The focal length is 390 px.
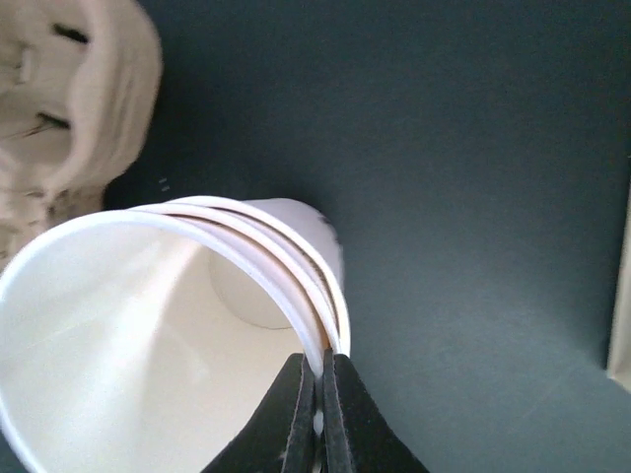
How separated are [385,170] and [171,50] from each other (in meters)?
0.152

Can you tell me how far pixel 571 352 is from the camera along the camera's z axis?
0.236 m

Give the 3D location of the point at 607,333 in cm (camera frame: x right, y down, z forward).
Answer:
(17.5, 5.7, 23.1)

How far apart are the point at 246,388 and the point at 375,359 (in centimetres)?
12.6

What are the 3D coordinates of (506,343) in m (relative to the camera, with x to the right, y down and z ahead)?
(0.119, 0.066, 0.242)

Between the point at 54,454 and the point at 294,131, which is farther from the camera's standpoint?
the point at 294,131

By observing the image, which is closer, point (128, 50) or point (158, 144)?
point (128, 50)

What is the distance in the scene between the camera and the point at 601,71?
0.204m

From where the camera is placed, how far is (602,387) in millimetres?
238

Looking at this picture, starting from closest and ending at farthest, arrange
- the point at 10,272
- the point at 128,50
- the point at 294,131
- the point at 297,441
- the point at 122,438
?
the point at 297,441 → the point at 10,272 → the point at 122,438 → the point at 128,50 → the point at 294,131

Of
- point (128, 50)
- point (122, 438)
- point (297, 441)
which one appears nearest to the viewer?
point (297, 441)

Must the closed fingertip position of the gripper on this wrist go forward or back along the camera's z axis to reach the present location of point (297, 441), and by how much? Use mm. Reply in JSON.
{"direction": "back", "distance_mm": 37}

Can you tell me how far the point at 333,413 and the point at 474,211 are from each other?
7.57 inches

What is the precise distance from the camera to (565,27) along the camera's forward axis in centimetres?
20.3

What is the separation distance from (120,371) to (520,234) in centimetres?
21.5

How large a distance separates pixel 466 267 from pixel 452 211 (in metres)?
0.036

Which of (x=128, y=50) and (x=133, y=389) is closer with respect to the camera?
(x=133, y=389)

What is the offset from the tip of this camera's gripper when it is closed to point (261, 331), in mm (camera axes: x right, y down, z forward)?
(-28, 12, 93)

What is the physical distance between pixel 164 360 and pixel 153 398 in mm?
16

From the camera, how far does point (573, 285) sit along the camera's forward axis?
0.228 m

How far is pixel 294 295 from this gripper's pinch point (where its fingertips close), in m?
0.021

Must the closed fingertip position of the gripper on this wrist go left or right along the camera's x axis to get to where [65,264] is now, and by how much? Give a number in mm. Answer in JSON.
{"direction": "left", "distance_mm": 69}

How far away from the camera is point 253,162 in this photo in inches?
9.58

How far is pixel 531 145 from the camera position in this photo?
0.710 ft

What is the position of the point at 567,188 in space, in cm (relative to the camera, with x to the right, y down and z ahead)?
(14.2, -2.9, 21.8)

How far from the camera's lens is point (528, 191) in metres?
0.222

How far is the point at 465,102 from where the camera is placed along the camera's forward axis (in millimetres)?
218
